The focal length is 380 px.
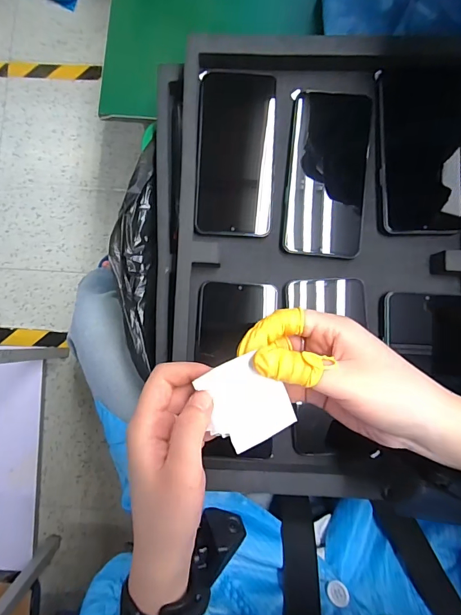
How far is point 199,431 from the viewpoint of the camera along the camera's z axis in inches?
8.95

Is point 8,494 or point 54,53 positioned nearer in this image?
point 8,494

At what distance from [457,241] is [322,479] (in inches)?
10.39

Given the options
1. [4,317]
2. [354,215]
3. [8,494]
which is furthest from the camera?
[4,317]

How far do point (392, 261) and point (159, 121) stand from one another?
280 mm

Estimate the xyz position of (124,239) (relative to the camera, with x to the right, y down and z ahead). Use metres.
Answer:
(-0.119, -0.076, 0.415)

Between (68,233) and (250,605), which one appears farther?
(68,233)

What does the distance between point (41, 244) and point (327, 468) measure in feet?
3.06

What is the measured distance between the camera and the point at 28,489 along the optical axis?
2.805 feet

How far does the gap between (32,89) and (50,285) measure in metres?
0.57

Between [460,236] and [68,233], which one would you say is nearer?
[460,236]

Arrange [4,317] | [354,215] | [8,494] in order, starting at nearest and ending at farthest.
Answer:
[354,215], [8,494], [4,317]

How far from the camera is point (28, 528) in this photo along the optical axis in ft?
2.79

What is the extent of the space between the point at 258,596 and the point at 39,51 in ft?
4.42

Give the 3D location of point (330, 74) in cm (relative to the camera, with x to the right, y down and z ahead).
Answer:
(10.1, -24.1, 40.4)

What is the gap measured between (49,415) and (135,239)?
0.74 meters

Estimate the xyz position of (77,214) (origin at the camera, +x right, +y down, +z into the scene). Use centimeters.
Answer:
(-42.3, -25.6, 101.5)

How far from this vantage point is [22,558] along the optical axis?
83.9 centimetres

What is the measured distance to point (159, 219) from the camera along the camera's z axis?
39.6 cm

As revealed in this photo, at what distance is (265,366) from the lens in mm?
230

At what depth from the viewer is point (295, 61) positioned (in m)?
0.40

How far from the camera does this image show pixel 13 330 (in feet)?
3.17

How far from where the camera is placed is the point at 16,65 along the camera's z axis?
103.8 centimetres
